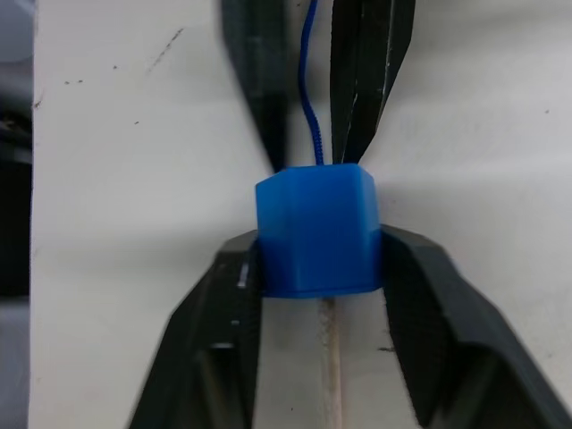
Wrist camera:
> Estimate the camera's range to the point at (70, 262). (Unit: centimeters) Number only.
10.1
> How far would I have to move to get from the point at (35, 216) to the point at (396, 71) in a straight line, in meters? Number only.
0.109
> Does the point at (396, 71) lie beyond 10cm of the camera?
no
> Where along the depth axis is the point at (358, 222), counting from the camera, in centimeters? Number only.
8.1
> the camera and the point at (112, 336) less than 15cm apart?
yes
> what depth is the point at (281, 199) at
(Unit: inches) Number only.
3.3
